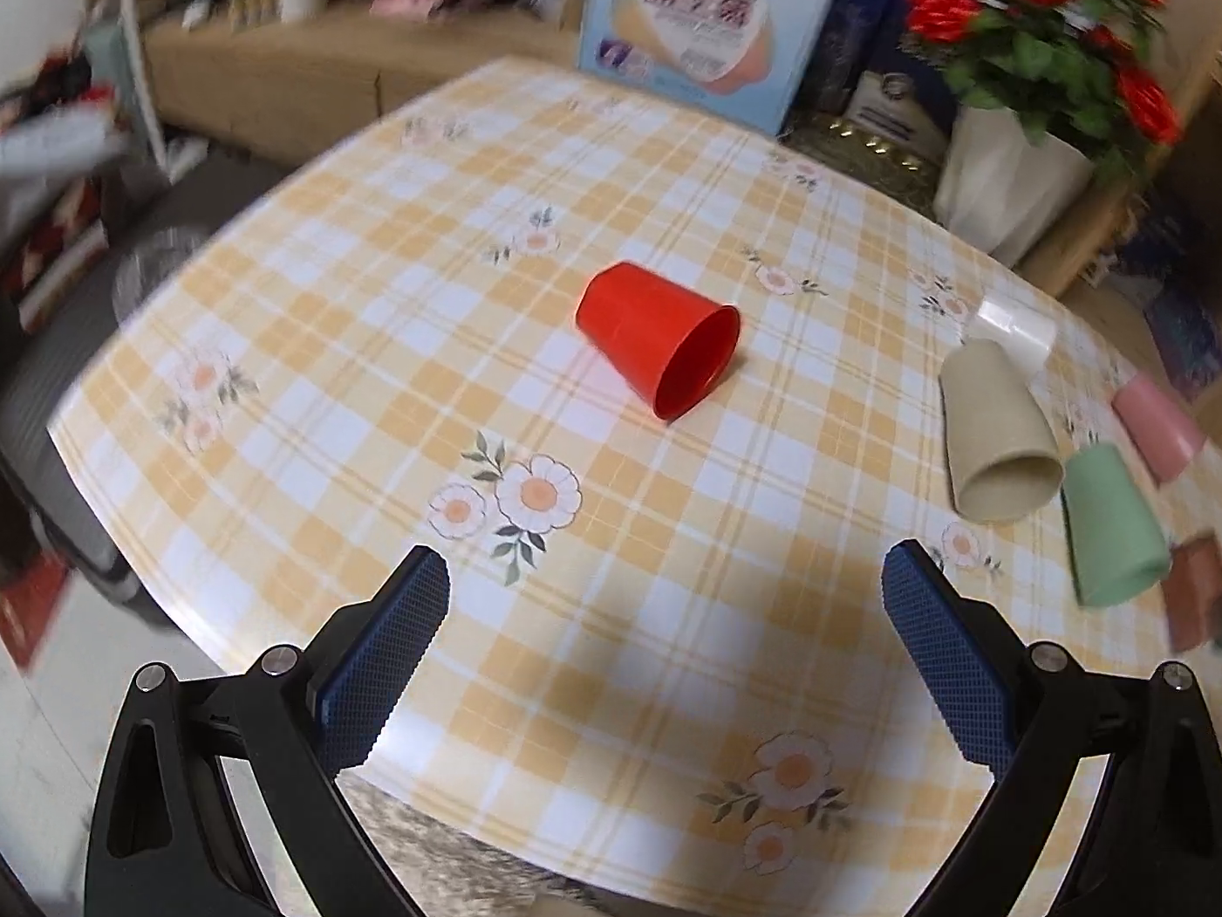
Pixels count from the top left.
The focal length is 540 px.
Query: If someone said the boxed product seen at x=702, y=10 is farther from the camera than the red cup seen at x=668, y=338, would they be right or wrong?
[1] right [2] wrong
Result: 1
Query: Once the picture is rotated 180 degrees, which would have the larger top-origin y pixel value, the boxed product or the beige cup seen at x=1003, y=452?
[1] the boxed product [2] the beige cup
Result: 1
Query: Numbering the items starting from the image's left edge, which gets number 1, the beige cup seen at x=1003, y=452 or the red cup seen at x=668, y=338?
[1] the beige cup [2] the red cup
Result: 2
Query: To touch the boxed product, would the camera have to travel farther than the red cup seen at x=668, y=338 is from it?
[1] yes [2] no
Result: 1
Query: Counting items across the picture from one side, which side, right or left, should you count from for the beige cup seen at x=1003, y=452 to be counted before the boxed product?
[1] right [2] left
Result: 1
